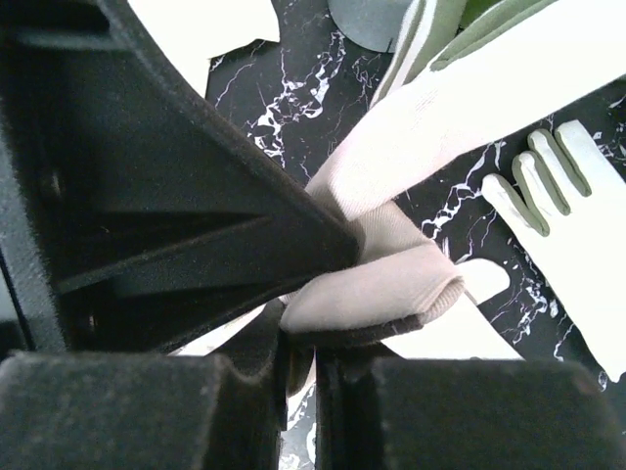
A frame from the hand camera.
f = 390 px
**Question:** Pixel (446,83) is how far from the camera?
(A) 0.095 meters (B) 0.013 meters (C) 0.048 meters (D) 0.025 meters
**Answer:** (A) 0.095 meters

**Question:** Can you tell how far pixel (62,148) is from the camera?
(A) 0.116 meters (B) 0.065 meters
**Answer:** (B) 0.065 meters

**Question:** camera to pixel (40,120) distance pls
(A) 0.029 meters (B) 0.134 meters (C) 0.062 meters
**Answer:** (C) 0.062 meters

**Question:** Depth ordering question: pixel (483,337) in front of pixel (549,53) relative to the camera?
(A) No (B) Yes
**Answer:** (A) No

**Question:** Please report the distance between the lens and pixel (297,285).
(A) 0.109 meters (B) 0.024 meters (C) 0.040 meters (D) 0.066 meters
**Answer:** (A) 0.109 meters

